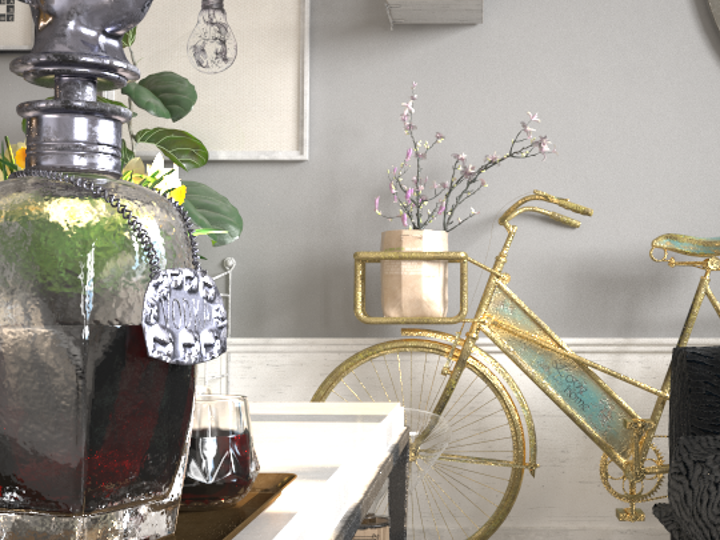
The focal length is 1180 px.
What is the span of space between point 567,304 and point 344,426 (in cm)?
178

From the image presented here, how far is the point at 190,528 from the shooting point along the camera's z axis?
2.66 ft

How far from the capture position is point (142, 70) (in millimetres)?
3380

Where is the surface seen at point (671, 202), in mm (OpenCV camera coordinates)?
(871, -190, 3238)

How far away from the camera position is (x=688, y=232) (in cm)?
323

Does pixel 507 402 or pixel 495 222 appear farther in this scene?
pixel 495 222

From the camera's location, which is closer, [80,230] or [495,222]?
[80,230]

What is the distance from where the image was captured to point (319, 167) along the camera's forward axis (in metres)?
3.34

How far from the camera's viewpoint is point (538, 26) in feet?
10.8

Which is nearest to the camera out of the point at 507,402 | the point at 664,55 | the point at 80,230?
the point at 80,230

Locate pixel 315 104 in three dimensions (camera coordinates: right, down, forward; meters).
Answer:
(-0.12, -0.47, 3.35)

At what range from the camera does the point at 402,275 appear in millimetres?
3047

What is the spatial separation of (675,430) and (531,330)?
1.79 ft

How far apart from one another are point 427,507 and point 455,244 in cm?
73

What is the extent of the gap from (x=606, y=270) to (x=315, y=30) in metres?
1.07

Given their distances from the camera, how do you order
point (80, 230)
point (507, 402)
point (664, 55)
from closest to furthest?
point (80, 230), point (507, 402), point (664, 55)

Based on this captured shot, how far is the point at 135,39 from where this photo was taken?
3387mm

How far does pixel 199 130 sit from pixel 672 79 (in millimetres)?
1340

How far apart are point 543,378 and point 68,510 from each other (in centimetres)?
245

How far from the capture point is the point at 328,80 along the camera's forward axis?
3.35 meters

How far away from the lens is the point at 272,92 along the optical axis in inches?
132

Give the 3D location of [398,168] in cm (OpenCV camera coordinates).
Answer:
(11, -29, 332)

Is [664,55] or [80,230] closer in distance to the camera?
[80,230]
